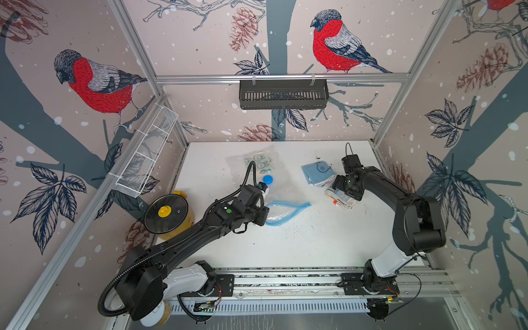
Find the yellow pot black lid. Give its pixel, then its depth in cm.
(166, 212), 79.1 cm
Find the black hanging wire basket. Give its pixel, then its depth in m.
(254, 94), 0.954 m
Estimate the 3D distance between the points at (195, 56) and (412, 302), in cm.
127.5
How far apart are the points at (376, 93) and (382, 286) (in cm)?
86.3
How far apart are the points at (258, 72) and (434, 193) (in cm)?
91.5
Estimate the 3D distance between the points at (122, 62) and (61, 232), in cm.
62.1
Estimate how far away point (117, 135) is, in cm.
75.4
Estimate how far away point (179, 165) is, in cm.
118.5
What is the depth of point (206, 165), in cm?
112.9
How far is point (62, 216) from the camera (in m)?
0.549
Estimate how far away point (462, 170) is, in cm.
67.5
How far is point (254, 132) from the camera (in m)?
1.227
